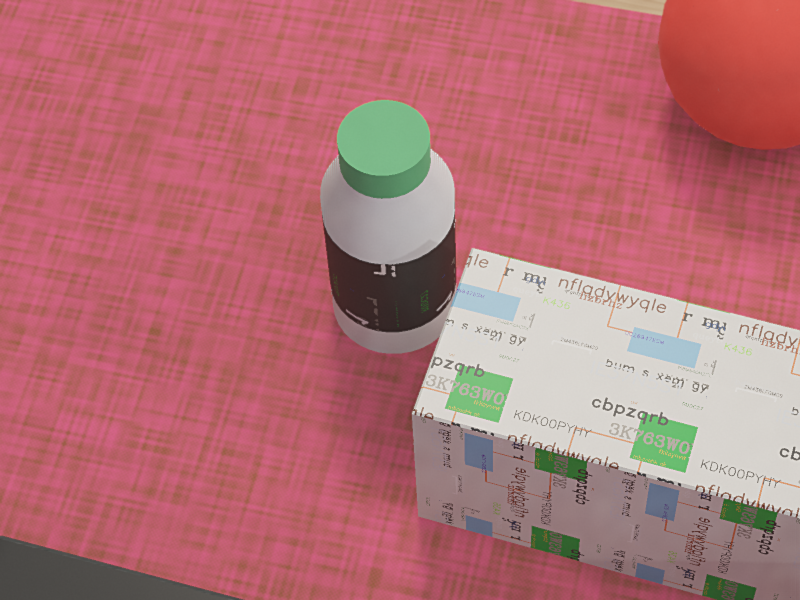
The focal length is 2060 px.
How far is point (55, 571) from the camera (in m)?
0.686
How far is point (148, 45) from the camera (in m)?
0.813
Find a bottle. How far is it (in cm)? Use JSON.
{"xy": [389, 229], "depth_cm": 67.2}
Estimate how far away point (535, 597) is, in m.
0.685
